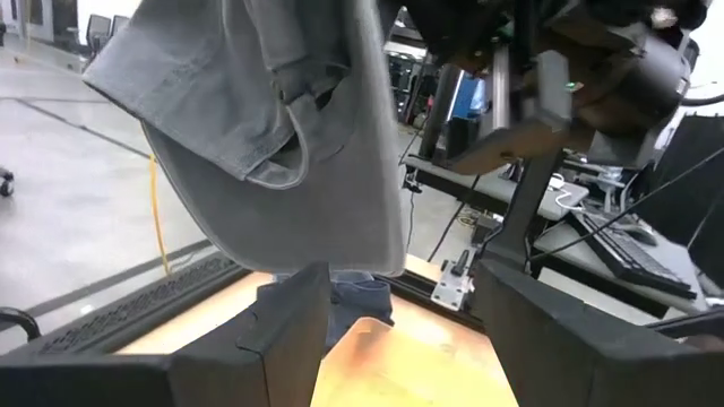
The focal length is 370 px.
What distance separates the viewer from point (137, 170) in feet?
10.019

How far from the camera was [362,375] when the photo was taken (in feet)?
1.512

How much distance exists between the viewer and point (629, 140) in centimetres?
22.2

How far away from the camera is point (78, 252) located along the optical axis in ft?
6.200

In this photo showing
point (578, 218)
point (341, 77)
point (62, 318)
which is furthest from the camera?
point (62, 318)

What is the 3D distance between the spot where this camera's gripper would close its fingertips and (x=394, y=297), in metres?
0.560

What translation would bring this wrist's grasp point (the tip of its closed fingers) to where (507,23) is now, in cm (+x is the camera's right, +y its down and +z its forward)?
(5.3, -10.1, 5.2)

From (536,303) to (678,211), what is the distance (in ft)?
17.187

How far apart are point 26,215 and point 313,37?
2721mm

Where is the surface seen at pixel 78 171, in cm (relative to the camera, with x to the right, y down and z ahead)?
(-217.7, -27.3, 275.6)

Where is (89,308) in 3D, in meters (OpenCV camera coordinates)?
(-1.190, 0.437, 1.569)

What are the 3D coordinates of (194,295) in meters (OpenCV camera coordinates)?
(-0.236, 0.122, 0.503)

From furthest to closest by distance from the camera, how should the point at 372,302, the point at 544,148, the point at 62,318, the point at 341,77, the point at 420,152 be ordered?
the point at 62,318 → the point at 420,152 → the point at 372,302 → the point at 341,77 → the point at 544,148

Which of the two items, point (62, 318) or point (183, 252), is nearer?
point (62, 318)

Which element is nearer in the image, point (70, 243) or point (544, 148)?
point (544, 148)

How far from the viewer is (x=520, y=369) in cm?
8.1

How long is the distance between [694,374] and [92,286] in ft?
7.002

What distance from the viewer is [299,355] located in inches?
2.96

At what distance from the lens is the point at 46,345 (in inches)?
15.30

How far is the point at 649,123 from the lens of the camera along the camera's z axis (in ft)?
0.691

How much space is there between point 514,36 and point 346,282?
1.484 ft

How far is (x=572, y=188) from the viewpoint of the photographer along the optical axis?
1255mm

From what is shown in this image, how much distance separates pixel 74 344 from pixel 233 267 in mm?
227

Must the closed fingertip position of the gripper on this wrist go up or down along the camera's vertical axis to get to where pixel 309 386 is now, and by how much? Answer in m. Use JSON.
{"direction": "down", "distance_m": 0.022}

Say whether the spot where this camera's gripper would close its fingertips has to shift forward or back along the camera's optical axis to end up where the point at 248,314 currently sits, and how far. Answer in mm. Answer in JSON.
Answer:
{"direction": "back", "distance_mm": 38}

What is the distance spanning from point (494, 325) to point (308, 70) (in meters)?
0.126

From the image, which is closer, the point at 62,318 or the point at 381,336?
the point at 381,336
